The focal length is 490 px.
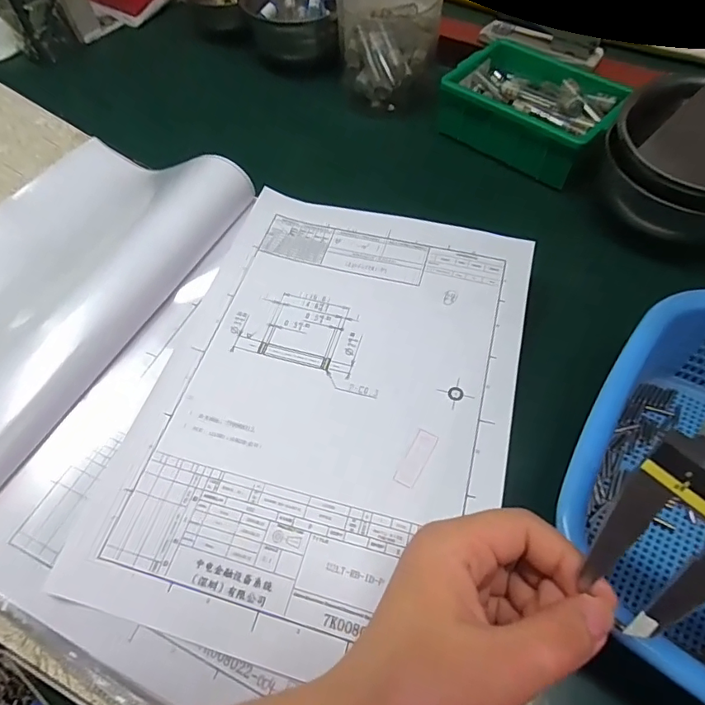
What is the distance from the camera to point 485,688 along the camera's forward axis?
0.153 metres

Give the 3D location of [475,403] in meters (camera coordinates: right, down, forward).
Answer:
(0.073, 0.030, 0.293)

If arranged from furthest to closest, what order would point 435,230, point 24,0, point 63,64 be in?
point 63,64
point 24,0
point 435,230

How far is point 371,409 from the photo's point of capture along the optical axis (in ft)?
0.969

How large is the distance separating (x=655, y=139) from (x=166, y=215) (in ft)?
1.211

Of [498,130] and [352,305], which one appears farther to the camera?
[498,130]

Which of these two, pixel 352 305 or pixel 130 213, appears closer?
pixel 352 305

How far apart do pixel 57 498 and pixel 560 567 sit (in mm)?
261

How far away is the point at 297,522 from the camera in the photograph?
26.1cm

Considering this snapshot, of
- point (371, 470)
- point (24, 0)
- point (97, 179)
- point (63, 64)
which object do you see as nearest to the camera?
point (371, 470)

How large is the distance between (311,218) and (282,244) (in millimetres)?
33

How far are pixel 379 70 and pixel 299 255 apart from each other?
0.782 feet

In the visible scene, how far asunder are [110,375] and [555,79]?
440mm

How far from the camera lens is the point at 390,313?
330 millimetres

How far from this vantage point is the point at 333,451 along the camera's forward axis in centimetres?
28.3

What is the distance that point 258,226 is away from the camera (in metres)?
0.368

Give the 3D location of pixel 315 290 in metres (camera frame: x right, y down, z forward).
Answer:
(-0.026, -0.043, 0.343)

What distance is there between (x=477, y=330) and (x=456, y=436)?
0.077 metres

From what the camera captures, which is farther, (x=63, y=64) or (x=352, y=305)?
(x=63, y=64)

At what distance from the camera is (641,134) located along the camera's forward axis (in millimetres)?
372

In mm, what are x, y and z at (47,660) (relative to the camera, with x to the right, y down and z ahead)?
(-160, 161, 256)

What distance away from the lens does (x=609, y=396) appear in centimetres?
24.9

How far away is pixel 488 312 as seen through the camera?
32.8cm
